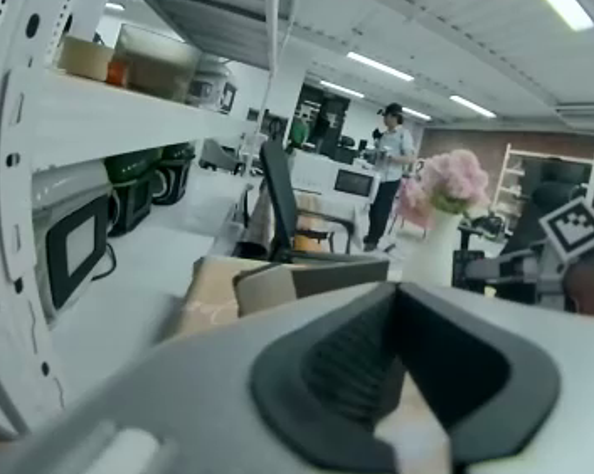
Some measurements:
> Need depth of point (525, 157) from the camera. Roughly is fine. Answer in a sentence.
From where the picture was taken, point (525, 157) is about 3.2 m away.
> Camera-to-point (571, 103) range? Roughly is fine. Answer in a sentence.
Seen from the camera, point (571, 103) lies at a depth of 2.1 m.
> Now determine: point (180, 231) or point (401, 56), which is farther from the camera? Answer in a sentence.
Comparing how far point (180, 231) and point (401, 56) are from the camera, the farther is point (401, 56).
> Where along the depth axis is point (165, 184), counting from the camera? Roughly is fine. Tell me briefly.
The depth of point (165, 184) is 1.0 m.
> Work out how far point (466, 54) is from the camera's viewpoint. Roughly is fine. Answer in a sentence.
From the look of it, point (466, 54) is 2.3 m from the camera.
> Determine the distance from point (165, 184) to point (401, 56). Roughly is fine. Tell me briefly.
distance from point (165, 184) to point (401, 56) is roughly 4.1 m
> How far does the camera sit from point (576, 84)? Roughly is fine. Tell me briefly.
The distance between the lens and point (576, 84) is 1.6 m.
